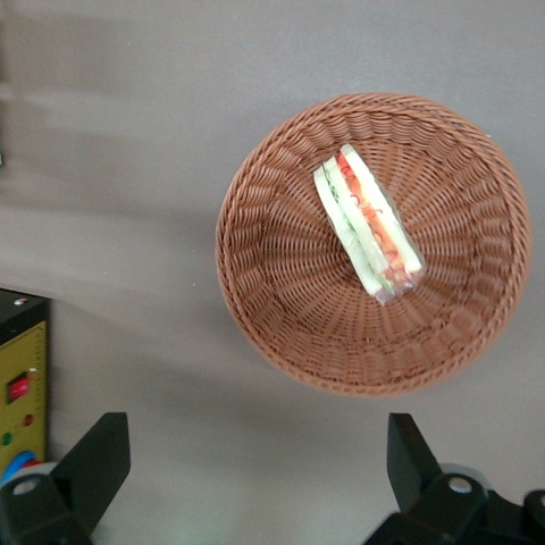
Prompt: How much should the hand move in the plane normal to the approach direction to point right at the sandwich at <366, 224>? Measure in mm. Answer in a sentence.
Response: The sideways and vertical offset from the gripper's axis to the sandwich at <366, 224> is 72 mm to the right and 63 mm up.

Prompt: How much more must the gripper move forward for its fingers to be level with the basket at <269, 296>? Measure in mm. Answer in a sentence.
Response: Projected onto the approach axis, the distance from the fingertips to the basket at <269, 296> comes to 316 mm.

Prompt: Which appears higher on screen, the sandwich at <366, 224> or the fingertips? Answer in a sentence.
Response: The sandwich at <366, 224> is higher in the image.

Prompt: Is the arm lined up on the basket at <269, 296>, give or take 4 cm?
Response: yep

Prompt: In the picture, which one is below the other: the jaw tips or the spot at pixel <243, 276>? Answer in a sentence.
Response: The jaw tips appear below the spot at pixel <243, 276> in the picture.

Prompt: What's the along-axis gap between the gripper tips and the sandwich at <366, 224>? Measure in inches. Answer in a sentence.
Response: Along the gripper's pointing direction, the sandwich at <366, 224> lies ahead of the fingertips by 8.4 in.

